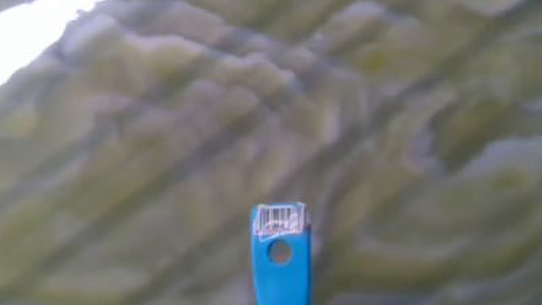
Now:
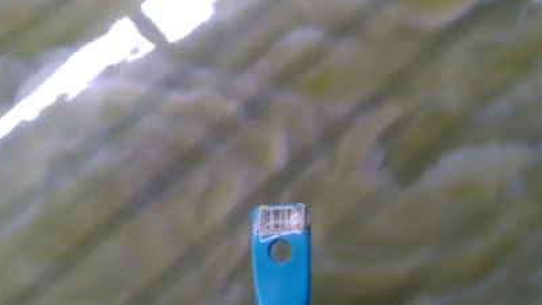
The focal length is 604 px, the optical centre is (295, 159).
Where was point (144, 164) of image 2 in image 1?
[191, 128]
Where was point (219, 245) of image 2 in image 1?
hidden
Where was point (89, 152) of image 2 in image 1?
[133, 110]
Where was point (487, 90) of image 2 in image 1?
[536, 84]
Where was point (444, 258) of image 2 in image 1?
[483, 245]
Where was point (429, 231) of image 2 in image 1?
[471, 218]
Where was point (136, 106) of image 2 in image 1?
[184, 67]
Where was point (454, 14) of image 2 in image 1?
[511, 2]
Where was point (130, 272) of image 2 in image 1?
[174, 237]
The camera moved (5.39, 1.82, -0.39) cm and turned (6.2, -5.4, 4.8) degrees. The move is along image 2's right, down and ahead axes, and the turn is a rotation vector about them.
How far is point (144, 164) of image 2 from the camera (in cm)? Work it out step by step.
In image 1: (191, 128)
Lens distortion: small
With the camera's turn undone = (191, 128) rotated by (-6.2, 5.4, -4.8) degrees = (249, 200)
Disparity in x = 249 - 144 = 105 px
Pixels from centre = 249 - 295 = -46 px
Depth = (focal length × move right - pixels from centre × move ahead) / disparity = (604 × 5.39 - (-46) × (-0.39)) / 105 = (3255.56 - 17.94) / 105 = 3237.62 / 105 = 30.8 cm
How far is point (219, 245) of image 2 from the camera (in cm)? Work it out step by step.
In image 1: hidden, so can't triangulate
Estimated depth ≈ 29.4 cm
